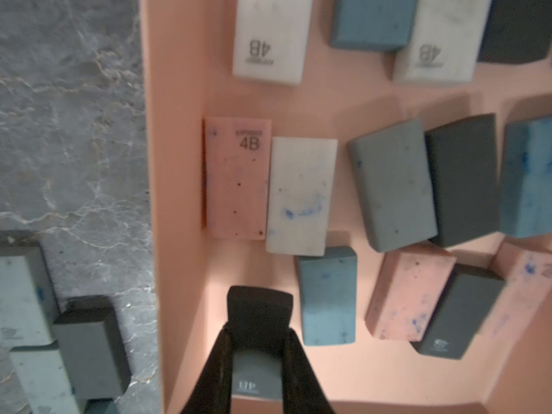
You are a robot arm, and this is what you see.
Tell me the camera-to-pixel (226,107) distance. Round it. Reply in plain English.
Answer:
Estimated at 9 cm.
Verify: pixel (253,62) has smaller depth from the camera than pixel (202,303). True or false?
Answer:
true
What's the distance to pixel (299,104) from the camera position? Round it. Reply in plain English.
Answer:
Pixel (299,104) sits about 9 cm away.
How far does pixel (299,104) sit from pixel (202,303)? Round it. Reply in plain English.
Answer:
Just about 9 cm.
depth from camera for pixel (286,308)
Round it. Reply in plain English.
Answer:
9 cm, roughly.
